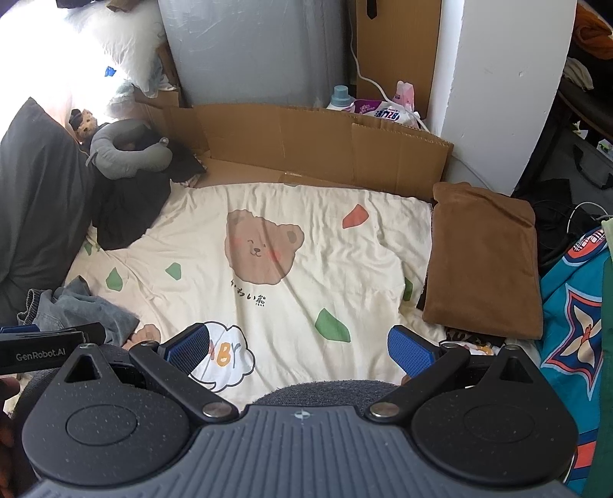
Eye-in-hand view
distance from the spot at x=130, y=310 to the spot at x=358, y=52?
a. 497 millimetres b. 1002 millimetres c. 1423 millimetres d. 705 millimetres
b
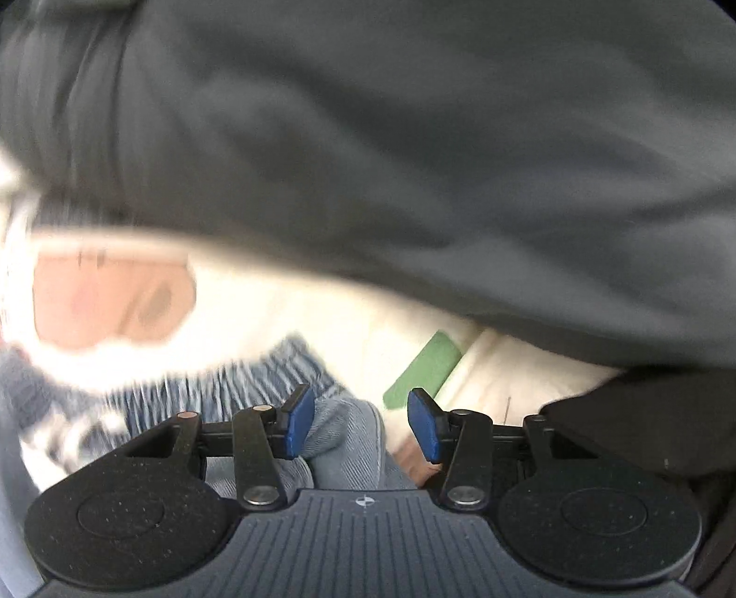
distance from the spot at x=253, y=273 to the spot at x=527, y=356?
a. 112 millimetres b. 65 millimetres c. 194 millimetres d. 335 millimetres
c
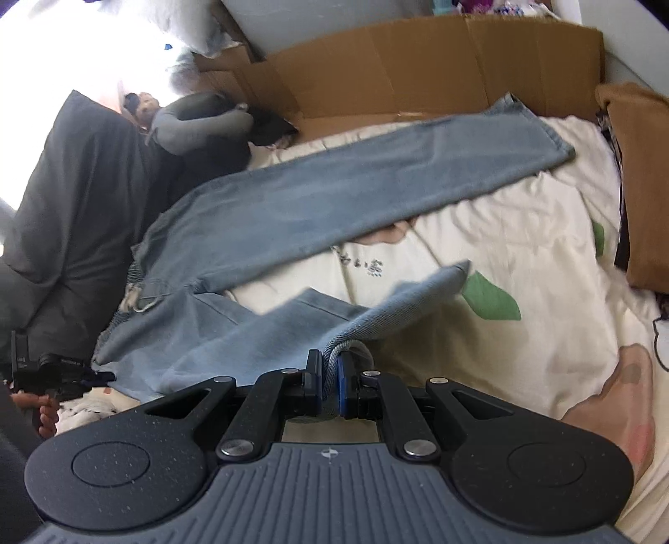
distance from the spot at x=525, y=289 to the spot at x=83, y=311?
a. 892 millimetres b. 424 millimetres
a
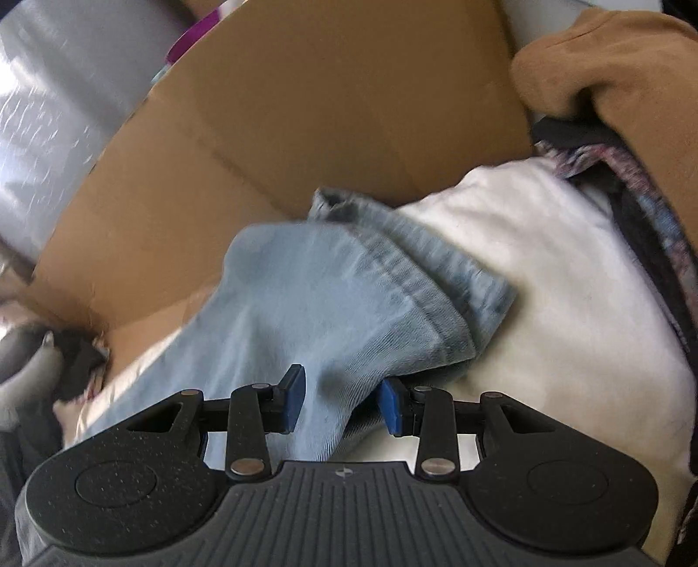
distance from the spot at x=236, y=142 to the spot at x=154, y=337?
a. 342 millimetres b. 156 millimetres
a
